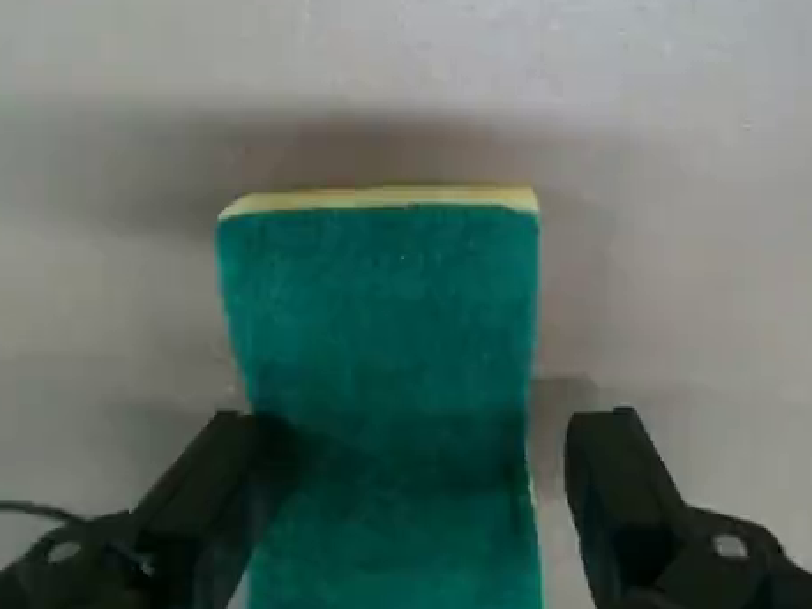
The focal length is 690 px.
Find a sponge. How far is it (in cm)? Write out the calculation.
Position in the image: (380, 304)
Edges: (254, 408), (526, 406)
Size in pixels = √((526 − 254)² + (408 − 406)²) = 272 px
Physical size ≈ 5.8 cm
Depth = focal length × physical size / size in pixels = 690 × 5.8 / 272 = 14.7 cm
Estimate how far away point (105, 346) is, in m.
0.168
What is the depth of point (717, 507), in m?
0.187
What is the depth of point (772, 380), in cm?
18.0
